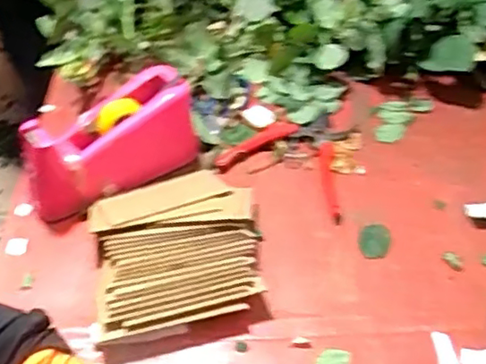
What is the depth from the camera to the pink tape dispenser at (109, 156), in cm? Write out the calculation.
Edge pixels: (28, 177), (191, 105)
True span across the line of sight ≈ 20.5 cm
Span in the image = √((191 - 28)² + (177 - 105)²) = 178 px
Focal length ≈ 610 px
Depth = focal length × true span / span in the image = 610 × 20.5 / 178 = 70.3 cm
